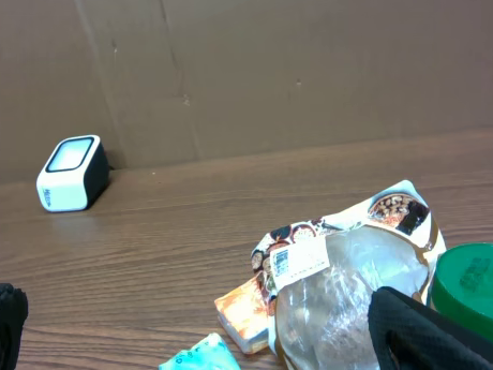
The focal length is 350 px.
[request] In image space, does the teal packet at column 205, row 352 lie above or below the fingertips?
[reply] Below.
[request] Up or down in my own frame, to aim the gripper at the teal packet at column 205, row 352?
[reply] Down.
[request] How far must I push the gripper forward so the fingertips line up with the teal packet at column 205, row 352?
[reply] About 106 millimetres.
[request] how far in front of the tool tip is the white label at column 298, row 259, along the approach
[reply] About 144 millimetres.
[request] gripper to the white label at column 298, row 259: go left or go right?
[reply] Right.
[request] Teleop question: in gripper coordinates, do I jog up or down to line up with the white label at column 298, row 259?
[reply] Down.
